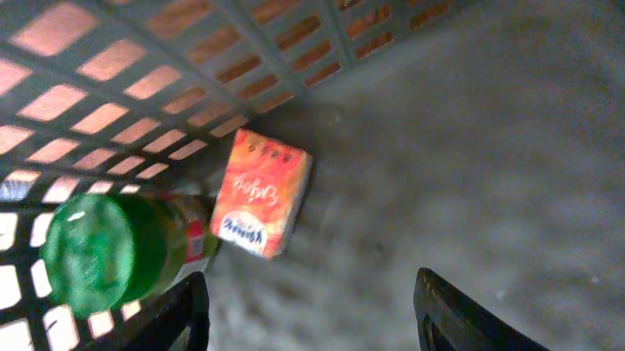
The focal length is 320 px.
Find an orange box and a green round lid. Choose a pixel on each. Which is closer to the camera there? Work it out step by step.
Orange box: at (268, 170), depth ~ 20.5 cm
Green round lid: at (88, 250), depth ~ 17.1 cm
Comparison: 17.1 < 20.5
Answer: green round lid
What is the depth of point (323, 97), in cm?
22.3
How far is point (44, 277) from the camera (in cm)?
19.2
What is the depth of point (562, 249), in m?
0.180
